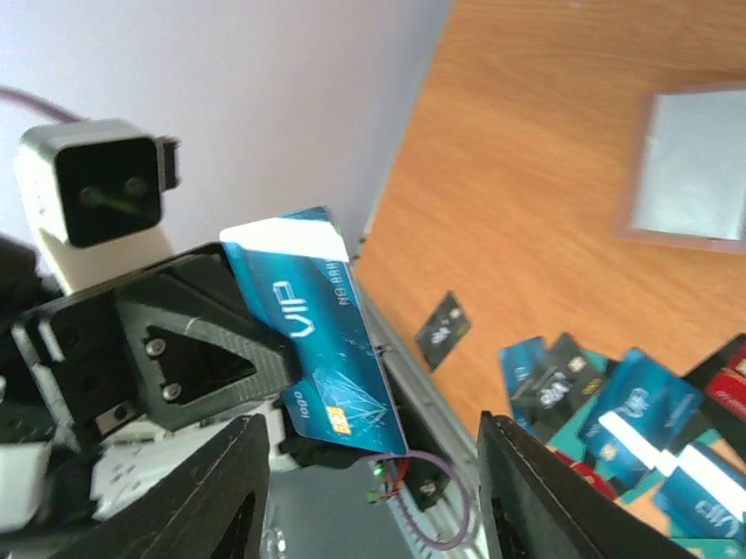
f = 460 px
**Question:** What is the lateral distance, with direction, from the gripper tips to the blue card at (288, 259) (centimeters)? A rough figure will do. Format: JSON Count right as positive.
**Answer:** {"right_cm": -3}

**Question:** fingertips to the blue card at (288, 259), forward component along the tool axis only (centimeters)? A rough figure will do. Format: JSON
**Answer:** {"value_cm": 6}

